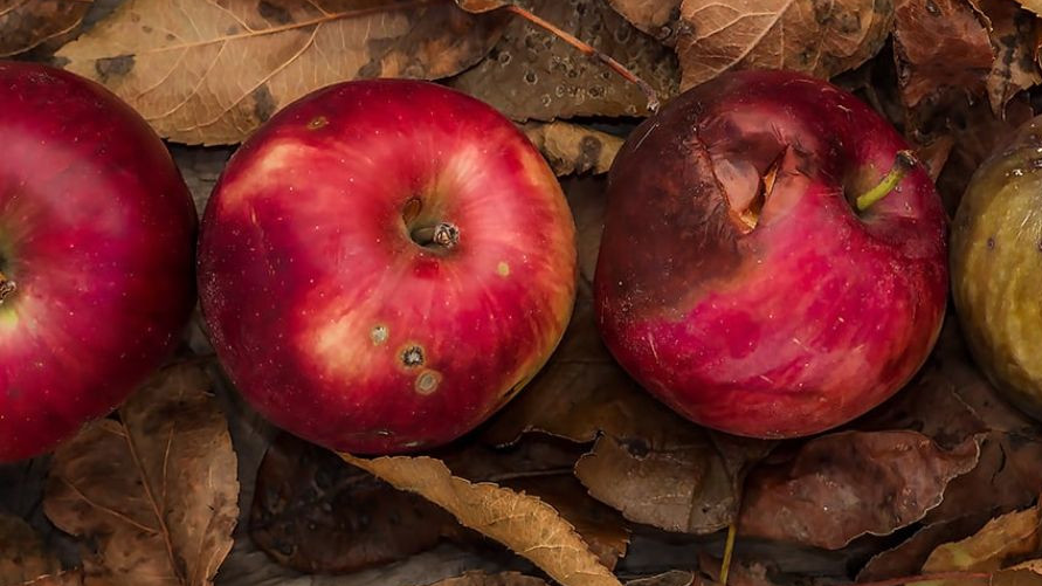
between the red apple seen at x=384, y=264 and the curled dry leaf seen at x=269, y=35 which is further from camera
the curled dry leaf
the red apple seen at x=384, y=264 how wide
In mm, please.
about 70 millimeters
